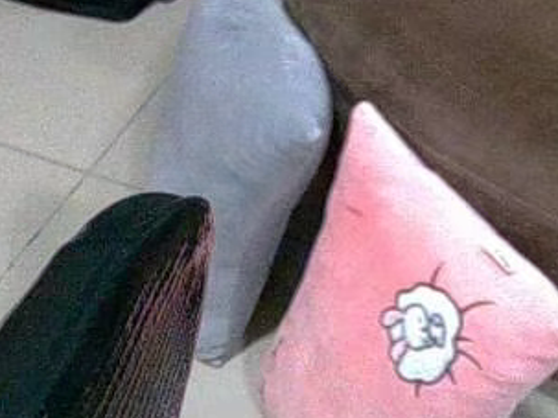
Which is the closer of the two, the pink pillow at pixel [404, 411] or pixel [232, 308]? The pink pillow at pixel [404, 411]
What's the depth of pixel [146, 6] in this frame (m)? 1.35 meters
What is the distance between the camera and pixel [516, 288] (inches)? 22 inches
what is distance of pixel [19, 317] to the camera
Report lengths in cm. 7 centimeters
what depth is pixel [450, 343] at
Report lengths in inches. 22 inches
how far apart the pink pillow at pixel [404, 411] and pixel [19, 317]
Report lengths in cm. 58 centimeters
